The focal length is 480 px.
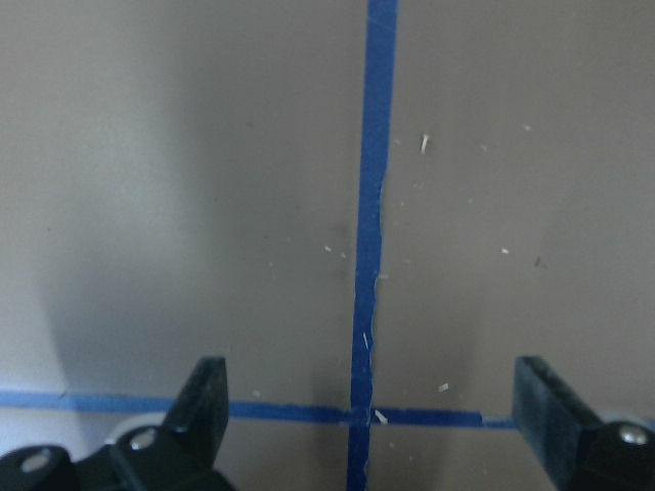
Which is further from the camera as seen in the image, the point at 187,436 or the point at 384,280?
the point at 384,280

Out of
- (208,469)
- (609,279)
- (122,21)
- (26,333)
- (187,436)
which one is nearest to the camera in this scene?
(208,469)

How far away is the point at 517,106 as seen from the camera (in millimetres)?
170

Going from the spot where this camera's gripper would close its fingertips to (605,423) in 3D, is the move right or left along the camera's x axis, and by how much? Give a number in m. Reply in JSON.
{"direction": "right", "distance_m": 0.046}

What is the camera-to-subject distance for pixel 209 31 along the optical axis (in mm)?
166

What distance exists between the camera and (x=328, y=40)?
0.17 meters

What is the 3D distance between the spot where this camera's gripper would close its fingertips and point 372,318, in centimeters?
4.6

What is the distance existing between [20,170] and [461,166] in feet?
0.56

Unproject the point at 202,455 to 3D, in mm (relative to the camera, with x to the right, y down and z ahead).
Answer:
(-32, 50, 113)

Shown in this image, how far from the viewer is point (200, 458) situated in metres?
0.11

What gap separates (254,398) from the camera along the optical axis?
0.22m

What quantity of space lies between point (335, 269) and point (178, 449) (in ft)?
0.36

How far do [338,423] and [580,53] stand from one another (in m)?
0.18

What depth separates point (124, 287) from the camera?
0.20m

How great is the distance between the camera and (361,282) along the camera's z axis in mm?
199

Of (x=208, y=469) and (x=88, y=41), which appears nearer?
(x=208, y=469)

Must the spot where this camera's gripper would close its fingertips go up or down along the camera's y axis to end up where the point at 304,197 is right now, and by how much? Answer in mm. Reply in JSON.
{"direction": "up", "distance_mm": 57}

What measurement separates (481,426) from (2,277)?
0.733 feet

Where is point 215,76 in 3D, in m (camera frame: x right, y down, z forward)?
(-0.043, -0.060, 0.171)

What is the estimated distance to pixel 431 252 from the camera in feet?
0.63

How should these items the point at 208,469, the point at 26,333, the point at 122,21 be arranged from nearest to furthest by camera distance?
the point at 208,469
the point at 122,21
the point at 26,333

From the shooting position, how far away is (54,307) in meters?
0.21

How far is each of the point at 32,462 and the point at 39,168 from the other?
133mm

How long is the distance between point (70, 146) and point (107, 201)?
0.079 feet

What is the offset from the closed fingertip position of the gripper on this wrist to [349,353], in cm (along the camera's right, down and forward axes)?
(-0.5, 1.0, 5.2)

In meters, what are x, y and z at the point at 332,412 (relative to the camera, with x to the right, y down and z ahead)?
(-0.002, 0.079, 0.224)

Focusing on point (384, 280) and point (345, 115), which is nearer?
point (345, 115)
